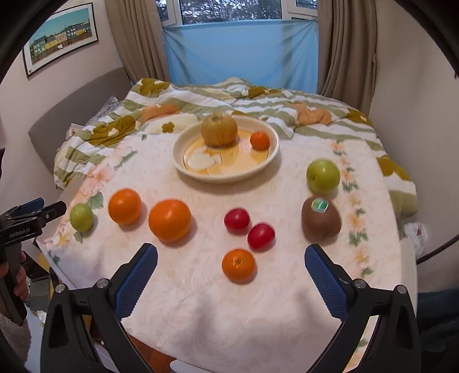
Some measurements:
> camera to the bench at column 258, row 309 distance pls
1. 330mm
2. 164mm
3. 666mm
2
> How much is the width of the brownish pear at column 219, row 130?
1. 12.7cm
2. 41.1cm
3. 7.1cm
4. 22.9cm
3
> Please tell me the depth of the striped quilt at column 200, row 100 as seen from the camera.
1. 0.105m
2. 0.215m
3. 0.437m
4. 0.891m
4
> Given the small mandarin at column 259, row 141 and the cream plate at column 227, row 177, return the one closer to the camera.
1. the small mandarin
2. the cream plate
2
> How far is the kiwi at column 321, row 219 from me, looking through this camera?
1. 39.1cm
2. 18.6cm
2
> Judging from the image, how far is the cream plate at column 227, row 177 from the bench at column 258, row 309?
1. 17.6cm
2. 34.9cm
1
